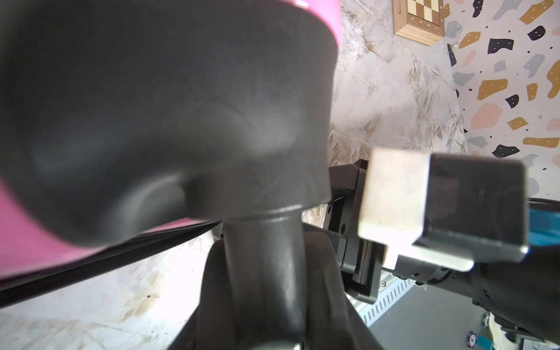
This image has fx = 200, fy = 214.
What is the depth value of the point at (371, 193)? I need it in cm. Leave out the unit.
8.2
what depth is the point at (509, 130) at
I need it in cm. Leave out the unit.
47.3
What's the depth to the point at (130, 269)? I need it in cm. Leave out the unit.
22.1
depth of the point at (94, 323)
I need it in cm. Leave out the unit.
20.8
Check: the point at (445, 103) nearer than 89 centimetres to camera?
yes
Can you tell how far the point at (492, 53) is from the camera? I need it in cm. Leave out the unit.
45.2
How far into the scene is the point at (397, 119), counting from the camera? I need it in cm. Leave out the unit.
40.5
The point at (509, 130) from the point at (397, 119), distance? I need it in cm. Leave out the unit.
32.0
